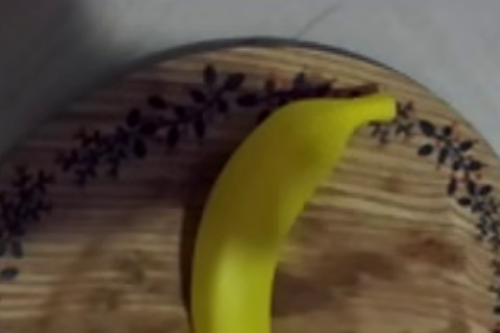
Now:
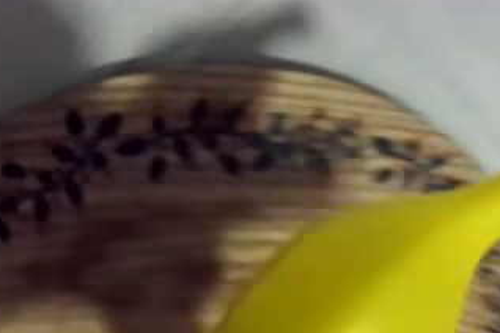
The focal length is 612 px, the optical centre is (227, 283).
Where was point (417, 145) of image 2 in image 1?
[450, 130]
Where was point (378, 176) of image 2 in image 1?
[420, 150]
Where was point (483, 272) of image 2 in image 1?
[496, 242]
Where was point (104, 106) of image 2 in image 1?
[233, 66]
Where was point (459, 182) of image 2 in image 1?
[480, 164]
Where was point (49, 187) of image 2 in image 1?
[182, 120]
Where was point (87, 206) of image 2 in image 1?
[206, 139]
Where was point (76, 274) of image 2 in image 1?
[188, 193]
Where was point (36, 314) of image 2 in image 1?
[150, 223]
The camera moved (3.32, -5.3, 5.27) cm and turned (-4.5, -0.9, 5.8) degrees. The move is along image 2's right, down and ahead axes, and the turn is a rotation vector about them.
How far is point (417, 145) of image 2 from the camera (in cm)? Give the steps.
In image 1: (450, 130)
Lens distortion: too large to triangulate
Estimated depth ≈ 20.2 cm
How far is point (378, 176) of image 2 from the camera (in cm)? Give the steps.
In image 1: (420, 150)
Lens distortion: too large to triangulate
Estimated depth ≈ 20.5 cm
